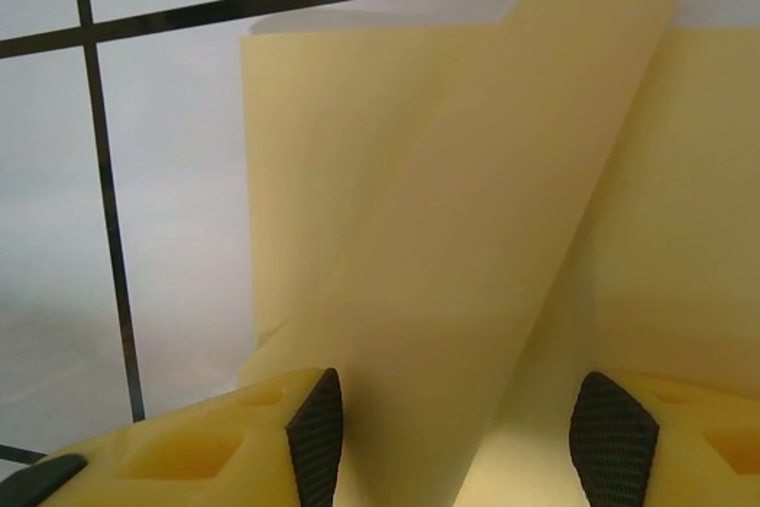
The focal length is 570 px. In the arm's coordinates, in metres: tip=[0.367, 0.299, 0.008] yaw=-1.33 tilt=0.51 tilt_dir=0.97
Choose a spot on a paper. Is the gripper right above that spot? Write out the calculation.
Paper: pixel (423, 316)
Going straight down, the gripper lands at: (478, 383)
Error right in the image ≈ -0.010 m
Error up in the image ≈ 0.012 m
Image right, in the arm's axes = (cos(yaw), sin(yaw)) = (cos(-1.33), sin(-1.33)) = (0.238, -0.971)
Image up, in the arm's axes = (-sin(yaw), cos(yaw)) = (0.971, 0.238)
Move = error right * image right + error up * image up = -0.010 * (0.238, -0.971) + 0.012 * (0.971, 0.238) = (0.009, 0.013) m
Goal = tip + move = (0.367, 0.299) + (0.009, 0.013) = (0.376, 0.312) m
Distance to move = sqrt(0.009^2 + 0.013^2) = 0.016 m
Lined up (within 0.02 m)? 0.016 < 0.02, so yes
